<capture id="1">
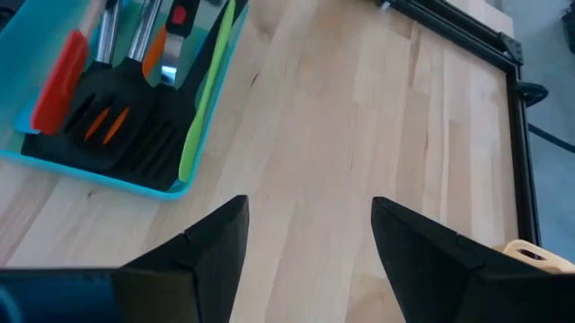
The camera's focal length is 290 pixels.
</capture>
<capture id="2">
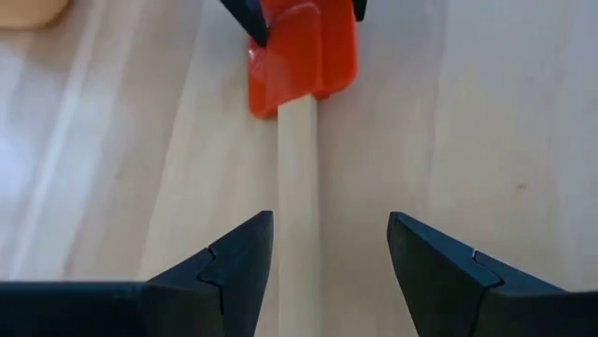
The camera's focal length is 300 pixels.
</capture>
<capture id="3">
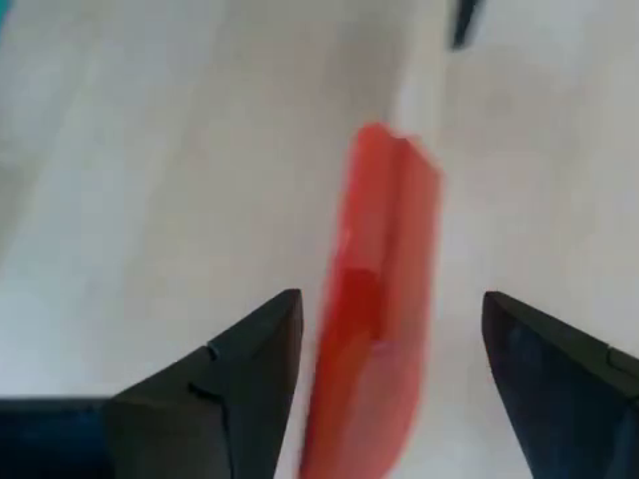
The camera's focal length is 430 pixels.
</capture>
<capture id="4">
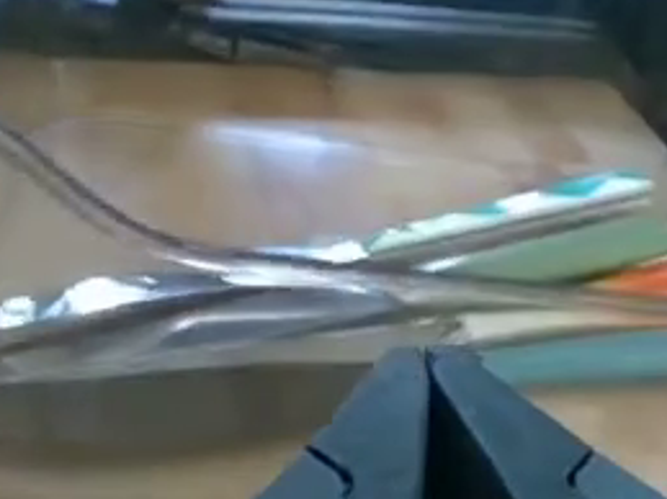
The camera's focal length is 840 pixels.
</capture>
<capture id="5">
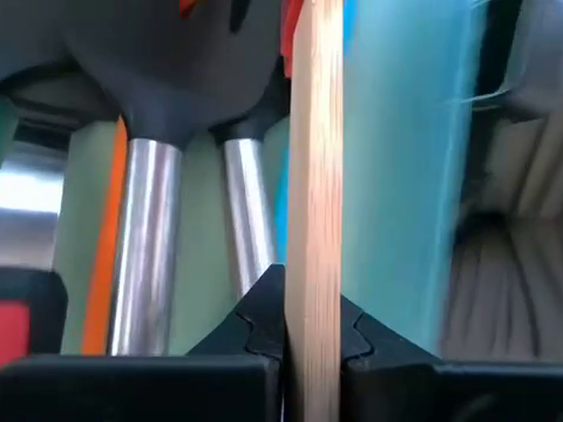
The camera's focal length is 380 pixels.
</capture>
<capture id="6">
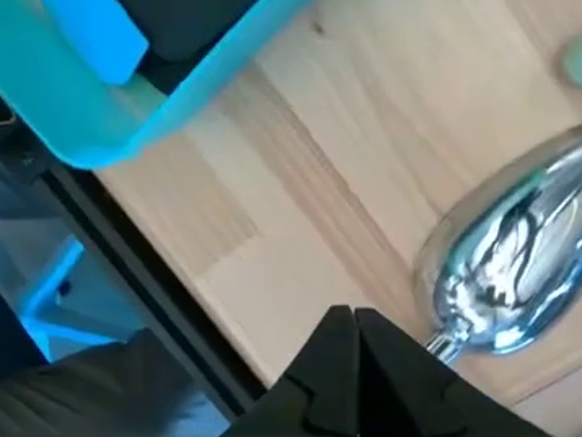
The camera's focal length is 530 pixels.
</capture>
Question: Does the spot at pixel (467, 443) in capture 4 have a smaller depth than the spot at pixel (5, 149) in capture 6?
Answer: Yes

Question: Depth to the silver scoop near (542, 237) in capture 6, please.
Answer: 21.6 cm

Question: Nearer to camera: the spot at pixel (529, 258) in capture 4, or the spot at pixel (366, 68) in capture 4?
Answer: The spot at pixel (529, 258) in capture 4

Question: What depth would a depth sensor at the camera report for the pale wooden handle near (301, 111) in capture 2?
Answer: 14.9 cm

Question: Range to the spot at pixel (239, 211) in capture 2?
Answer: 15.8 cm

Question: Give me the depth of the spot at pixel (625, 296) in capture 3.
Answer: 14.5 cm

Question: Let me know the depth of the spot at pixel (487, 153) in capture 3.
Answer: 15.9 cm

